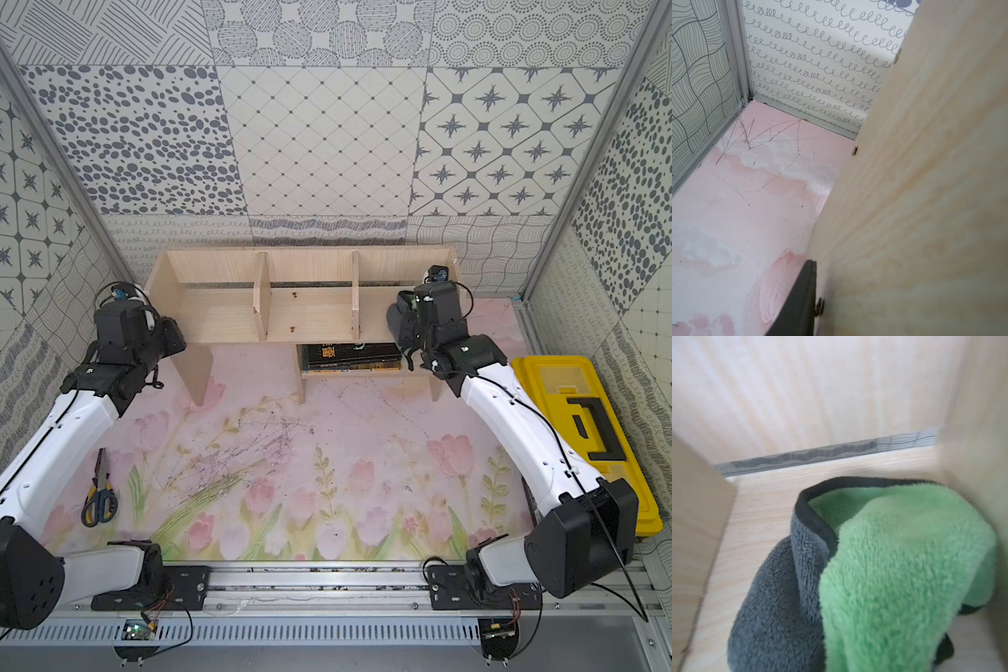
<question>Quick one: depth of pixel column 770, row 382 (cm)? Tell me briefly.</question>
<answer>Around 11.2 centimetres.</answer>
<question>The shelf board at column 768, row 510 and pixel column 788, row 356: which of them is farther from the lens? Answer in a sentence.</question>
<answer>That would be the shelf board at column 768, row 510.</answer>
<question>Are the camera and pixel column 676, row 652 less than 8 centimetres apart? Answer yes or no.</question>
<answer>No.</answer>
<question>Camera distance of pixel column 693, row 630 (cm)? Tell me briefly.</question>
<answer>Somewhere near 13.9 centimetres.</answer>
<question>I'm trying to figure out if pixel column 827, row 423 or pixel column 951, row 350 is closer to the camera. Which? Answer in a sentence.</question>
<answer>Pixel column 951, row 350 is closest.</answer>
